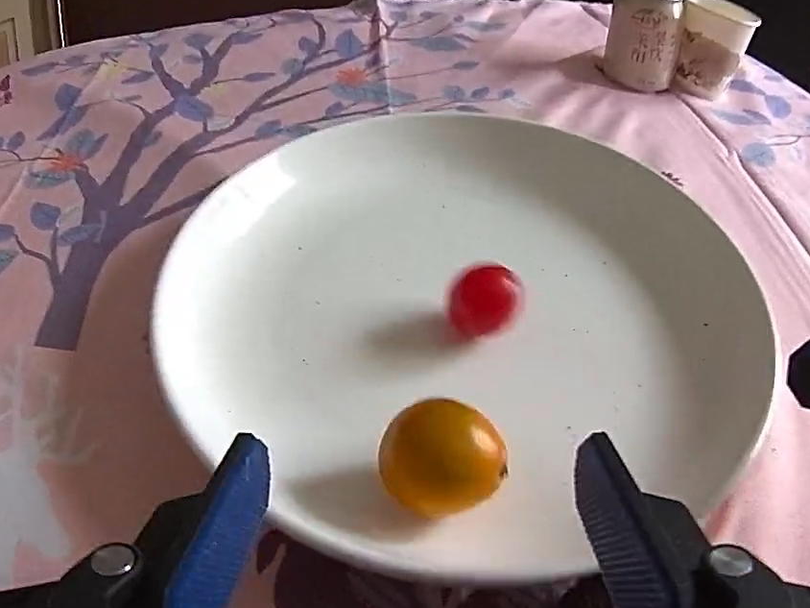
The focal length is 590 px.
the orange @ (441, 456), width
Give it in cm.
3.7 cm
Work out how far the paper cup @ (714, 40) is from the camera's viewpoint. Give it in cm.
42.9 cm
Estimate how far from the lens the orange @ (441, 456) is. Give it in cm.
16.3 cm
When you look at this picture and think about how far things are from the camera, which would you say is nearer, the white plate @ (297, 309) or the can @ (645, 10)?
the white plate
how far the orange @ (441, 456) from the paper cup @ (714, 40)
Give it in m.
0.449 m
